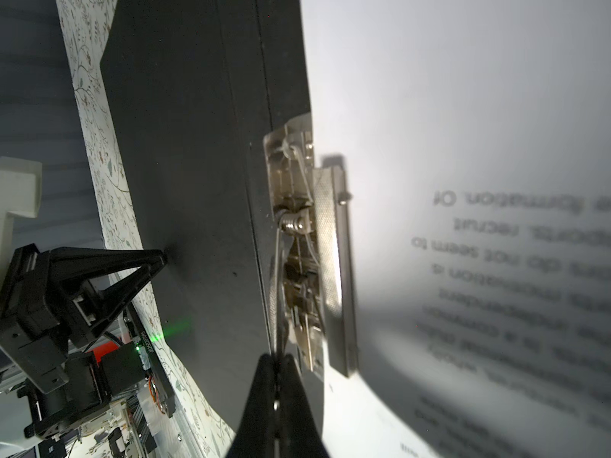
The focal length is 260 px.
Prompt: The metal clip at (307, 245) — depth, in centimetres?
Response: 9.1 cm.

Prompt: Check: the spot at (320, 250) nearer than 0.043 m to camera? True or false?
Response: False.

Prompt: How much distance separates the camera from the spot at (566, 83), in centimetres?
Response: 4.5 cm.

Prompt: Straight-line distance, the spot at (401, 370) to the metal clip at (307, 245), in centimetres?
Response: 4.6 cm.

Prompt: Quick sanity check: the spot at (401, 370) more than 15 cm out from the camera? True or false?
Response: False.

